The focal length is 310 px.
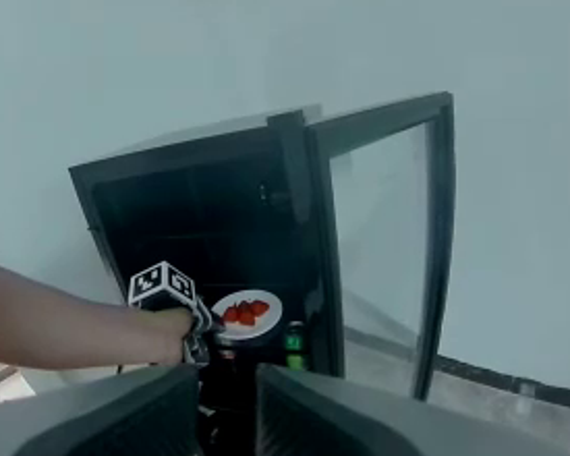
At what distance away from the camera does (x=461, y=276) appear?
95.4 centimetres

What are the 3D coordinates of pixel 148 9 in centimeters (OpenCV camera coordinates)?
(-42.6, -72.0, 83.1)

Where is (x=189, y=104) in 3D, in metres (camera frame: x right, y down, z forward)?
(-0.331, -0.441, 1.029)

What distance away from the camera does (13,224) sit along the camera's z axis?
2.087 ft

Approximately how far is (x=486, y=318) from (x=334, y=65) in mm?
938

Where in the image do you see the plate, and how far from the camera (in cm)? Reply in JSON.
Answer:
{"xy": [247, 311], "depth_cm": 62.1}

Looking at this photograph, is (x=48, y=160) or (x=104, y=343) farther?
(x=48, y=160)

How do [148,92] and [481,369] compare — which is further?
[481,369]

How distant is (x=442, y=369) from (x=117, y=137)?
143.8cm

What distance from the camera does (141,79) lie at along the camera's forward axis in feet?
2.863

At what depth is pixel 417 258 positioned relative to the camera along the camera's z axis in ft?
2.249

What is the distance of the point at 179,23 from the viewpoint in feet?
3.042

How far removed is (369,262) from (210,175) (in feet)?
0.956

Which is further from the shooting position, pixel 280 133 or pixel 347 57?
pixel 347 57

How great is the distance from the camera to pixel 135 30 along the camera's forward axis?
2.680ft

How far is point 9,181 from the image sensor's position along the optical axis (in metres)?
0.613

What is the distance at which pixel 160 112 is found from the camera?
3.118 ft

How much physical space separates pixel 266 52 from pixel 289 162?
0.837 m
